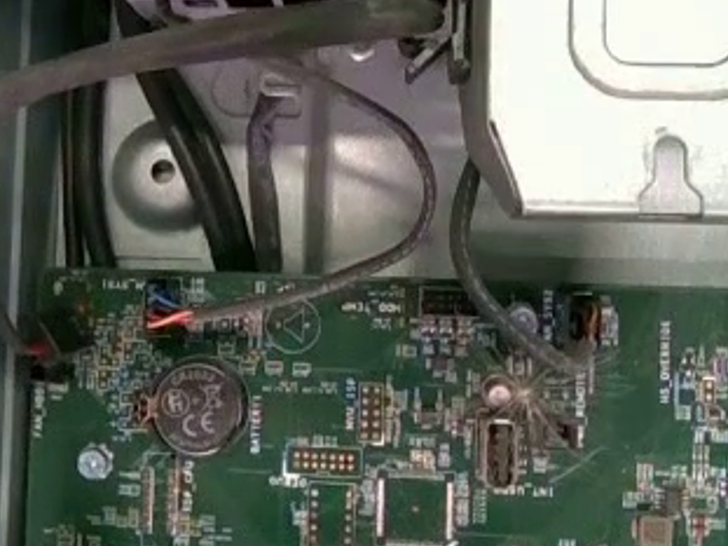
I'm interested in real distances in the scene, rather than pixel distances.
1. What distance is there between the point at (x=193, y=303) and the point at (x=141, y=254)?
around 27 mm
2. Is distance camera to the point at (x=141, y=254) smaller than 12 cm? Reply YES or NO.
NO
